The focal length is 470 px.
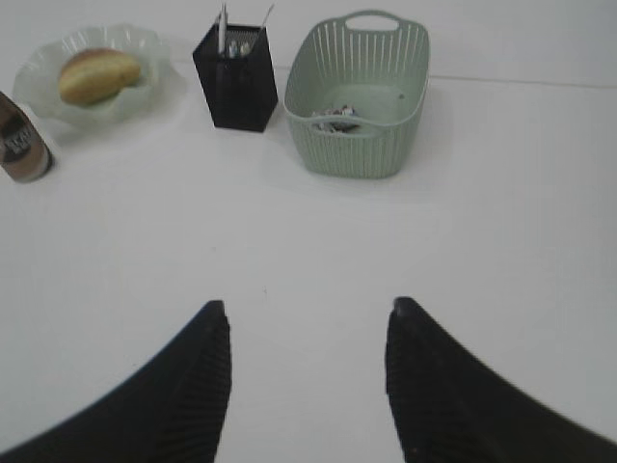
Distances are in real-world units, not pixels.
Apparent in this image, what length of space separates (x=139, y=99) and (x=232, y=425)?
0.478m

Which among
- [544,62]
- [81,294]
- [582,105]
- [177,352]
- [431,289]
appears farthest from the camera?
[544,62]

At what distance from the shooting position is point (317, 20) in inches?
31.49

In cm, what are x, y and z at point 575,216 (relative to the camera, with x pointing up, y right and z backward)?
(-0.3, 27.6, -49.8)

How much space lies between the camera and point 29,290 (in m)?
0.506

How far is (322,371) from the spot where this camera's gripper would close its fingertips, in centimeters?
31.9

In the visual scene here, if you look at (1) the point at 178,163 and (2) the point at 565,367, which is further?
(1) the point at 178,163

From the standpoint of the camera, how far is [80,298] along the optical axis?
494 millimetres

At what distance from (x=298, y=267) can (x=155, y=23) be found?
0.587m

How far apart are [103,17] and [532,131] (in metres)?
0.755

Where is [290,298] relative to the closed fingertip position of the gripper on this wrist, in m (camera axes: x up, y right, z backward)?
(-0.059, -0.018, -0.347)

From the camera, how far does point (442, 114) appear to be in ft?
2.034

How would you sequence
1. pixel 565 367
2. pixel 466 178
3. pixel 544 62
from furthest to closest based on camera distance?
pixel 544 62 → pixel 466 178 → pixel 565 367

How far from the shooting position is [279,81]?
70.2cm

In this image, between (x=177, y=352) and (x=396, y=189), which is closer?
(x=177, y=352)

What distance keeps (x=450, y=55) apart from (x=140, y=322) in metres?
0.555

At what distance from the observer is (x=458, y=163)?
0.562m

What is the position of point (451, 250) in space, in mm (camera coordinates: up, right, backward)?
(-38, 145, -486)

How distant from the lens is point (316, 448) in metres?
0.380

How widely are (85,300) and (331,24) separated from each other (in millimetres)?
441

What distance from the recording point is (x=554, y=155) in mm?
554

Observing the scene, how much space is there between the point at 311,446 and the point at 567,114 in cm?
49.5

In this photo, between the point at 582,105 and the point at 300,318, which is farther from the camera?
the point at 582,105

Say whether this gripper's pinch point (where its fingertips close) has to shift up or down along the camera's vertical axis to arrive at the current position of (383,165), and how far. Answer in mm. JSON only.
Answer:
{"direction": "up", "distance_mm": 79}

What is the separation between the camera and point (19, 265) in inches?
20.81

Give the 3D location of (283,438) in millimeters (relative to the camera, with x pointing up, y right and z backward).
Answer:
(-182, -21, -386)

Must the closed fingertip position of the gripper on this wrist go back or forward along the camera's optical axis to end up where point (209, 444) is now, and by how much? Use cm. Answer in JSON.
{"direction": "back", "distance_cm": 2.1}
